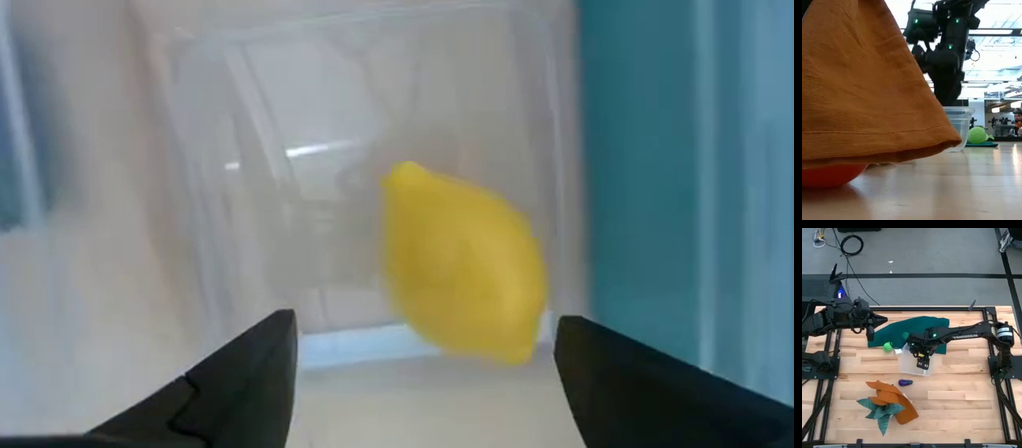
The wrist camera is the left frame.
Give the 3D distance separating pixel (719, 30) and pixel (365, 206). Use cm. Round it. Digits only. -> 12
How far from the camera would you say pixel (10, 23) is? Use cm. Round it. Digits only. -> 17
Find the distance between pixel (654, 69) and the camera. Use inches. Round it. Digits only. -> 6
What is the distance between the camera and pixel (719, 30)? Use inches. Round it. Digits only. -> 6
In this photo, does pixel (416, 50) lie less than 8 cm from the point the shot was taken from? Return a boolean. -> False
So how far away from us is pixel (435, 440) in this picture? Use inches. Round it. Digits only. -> 7
